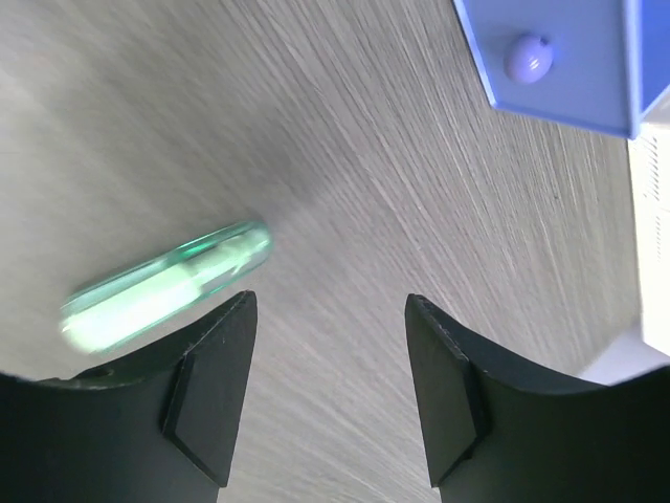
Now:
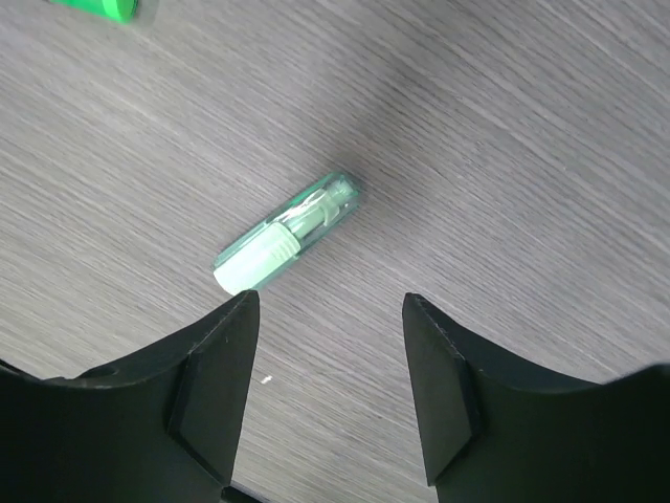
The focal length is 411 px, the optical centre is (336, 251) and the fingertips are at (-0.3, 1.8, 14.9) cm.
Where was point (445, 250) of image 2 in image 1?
[323, 305]
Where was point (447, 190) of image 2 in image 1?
[341, 253]
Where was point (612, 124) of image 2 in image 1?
[451, 223]
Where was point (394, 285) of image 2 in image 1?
[273, 333]
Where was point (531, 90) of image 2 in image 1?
[417, 186]
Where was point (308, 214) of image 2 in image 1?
[218, 259]
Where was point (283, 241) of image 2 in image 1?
[184, 288]
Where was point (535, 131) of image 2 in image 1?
[410, 217]
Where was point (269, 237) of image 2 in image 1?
[165, 280]
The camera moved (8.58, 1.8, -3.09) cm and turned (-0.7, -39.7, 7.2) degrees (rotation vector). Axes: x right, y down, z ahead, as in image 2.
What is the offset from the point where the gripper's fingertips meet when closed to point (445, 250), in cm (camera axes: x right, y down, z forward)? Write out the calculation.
In image 1: (323, 305)
Lens distortion: small
With the camera's turn undone = (323, 305) rotated by (0.7, 39.7, -7.2) degrees = (664, 293)
Shift in x = 664 - 445 = 219 px
Pixels from centre = 664 - 336 = 328 px
Depth = (focal length * move right - pixels from centre * move ahead) / shift = (411 * 8.58 - 328 * (-3.09)) / 219 = (3526.38 - (-1013.52)) / 219 = 4539.9 / 219 = 20.7 cm
Right of the camera = (x - centre x) * depth / focal length = (445 - 336) * 20.7 / 411 = 5.5 cm
Down from the camera = (y - centre y) * depth / focal length = (250 - 251) * 20.7 / 411 = -0.1 cm
From the fingertips = (right, down, depth) - fingertips = (5.5, -0.1, 20.7) - (-0.3, 1.8, 14.9) = (5.8, -1.9, 5.8) cm
If I closed now, would that point be between the fingertips? no
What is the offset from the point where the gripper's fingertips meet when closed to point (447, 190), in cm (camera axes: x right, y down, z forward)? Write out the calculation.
In image 1: (341, 253)
Lens distortion: small
With the camera's turn undone = (341, 253) rotated by (0.7, 39.7, -7.2) degrees = (685, 224)
Shift in x = 685 - 447 = 238 px
Pixels from centre = 685 - 336 = 349 px
Depth = (focal length * move right - pixels from centre * move ahead) / shift = (411 * 8.58 - 349 * (-3.09)) / 238 = (3526.38 - (-1078.41)) / 238 = 4604.79 / 238 = 19.3 cm
Right of the camera = (x - centre x) * depth / focal length = (447 - 336) * 19.3 / 411 = 5.2 cm
Down from the camera = (y - centre y) * depth / focal length = (190 - 251) * 19.3 / 411 = -2.9 cm
From the fingertips = (right, down, depth) - fingertips = (5.2, -2.9, 19.3) - (-0.3, 1.8, 14.9) = (5.5, -4.7, 4.4) cm
If I closed now, would that point be between the fingertips? no
